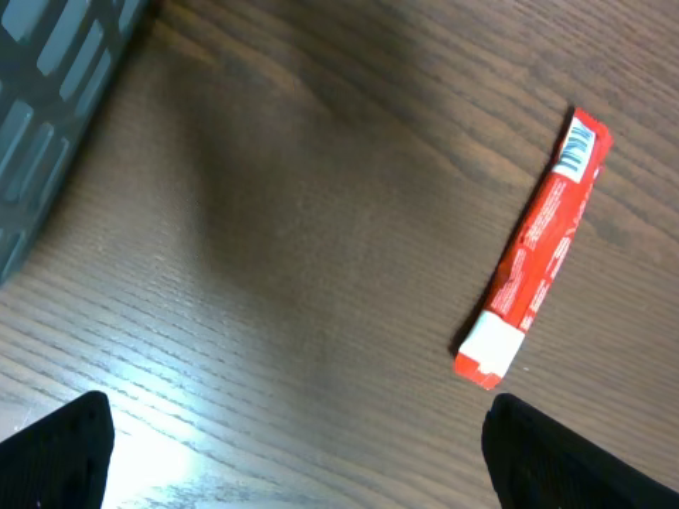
<question>Check whether the glossy red plastic snack packet at pixel (538, 248) lies right of the TCP.
A. No B. Yes</question>
<answer>B. Yes</answer>
<question>Looking down the gripper's axis, how far ahead of the tips is the glossy red plastic snack packet at pixel (538, 248)?
A. 23.5 cm B. 14.4 cm</question>
<answer>B. 14.4 cm</answer>
